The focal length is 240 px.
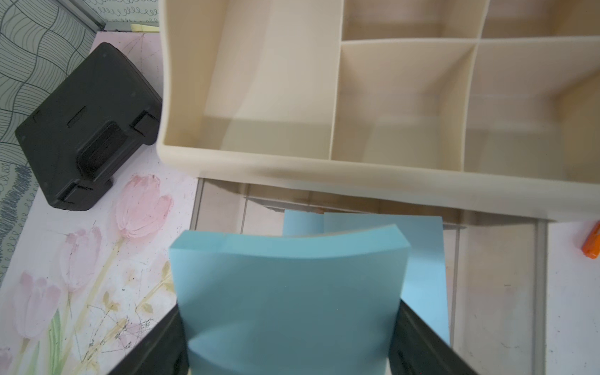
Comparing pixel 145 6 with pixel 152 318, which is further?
pixel 145 6

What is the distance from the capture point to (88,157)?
0.376 m

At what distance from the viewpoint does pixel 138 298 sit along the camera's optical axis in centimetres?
37.0

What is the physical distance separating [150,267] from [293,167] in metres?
0.383

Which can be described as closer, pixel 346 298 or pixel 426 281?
pixel 346 298

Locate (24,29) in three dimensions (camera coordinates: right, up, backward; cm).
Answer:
(-52.3, 27.8, -40.6)

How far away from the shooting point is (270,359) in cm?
8.1

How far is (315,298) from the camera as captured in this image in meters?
0.077

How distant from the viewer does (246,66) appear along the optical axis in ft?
0.475

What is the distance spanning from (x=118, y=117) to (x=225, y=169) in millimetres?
370

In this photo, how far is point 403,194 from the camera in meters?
0.107

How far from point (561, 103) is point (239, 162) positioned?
15.1 centimetres

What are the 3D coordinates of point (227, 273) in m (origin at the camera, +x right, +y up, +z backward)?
(-0.023, -0.025, -0.075)

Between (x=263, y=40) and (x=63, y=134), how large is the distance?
436 mm

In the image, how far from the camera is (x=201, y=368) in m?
0.084

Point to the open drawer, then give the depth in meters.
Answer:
[493,281], 0.313 meters

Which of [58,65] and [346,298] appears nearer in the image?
[346,298]

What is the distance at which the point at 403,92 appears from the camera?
0.125 m
